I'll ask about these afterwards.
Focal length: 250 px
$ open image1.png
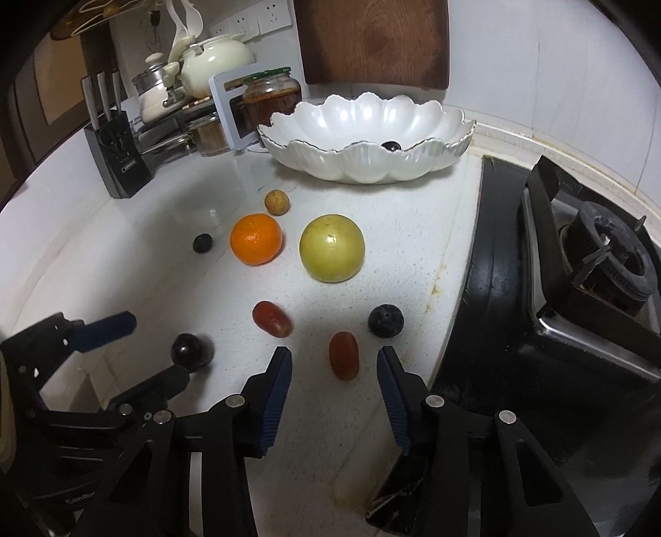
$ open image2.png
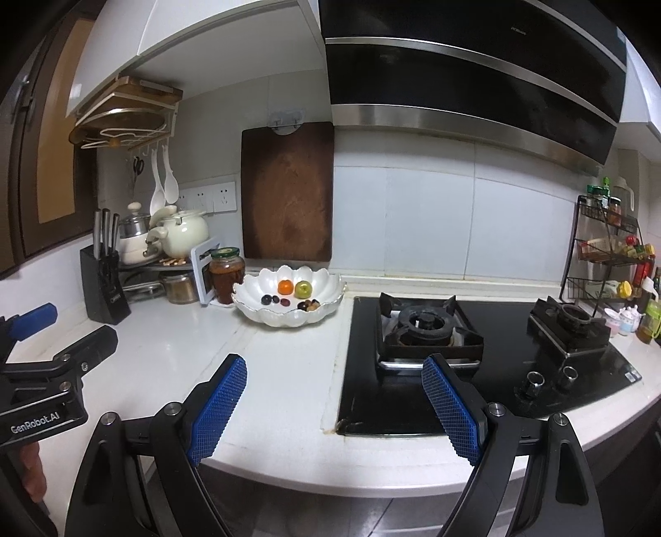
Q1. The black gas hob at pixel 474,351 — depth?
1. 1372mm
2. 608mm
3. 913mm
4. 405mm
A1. 4.

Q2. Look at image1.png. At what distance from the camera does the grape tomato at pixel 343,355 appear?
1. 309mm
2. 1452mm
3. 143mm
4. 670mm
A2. 3.

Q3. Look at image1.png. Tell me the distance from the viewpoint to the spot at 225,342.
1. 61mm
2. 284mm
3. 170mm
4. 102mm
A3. 3.

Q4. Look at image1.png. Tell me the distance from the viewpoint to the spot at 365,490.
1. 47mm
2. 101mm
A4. 2.

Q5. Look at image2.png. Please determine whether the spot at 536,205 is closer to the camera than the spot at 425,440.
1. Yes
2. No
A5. 2.

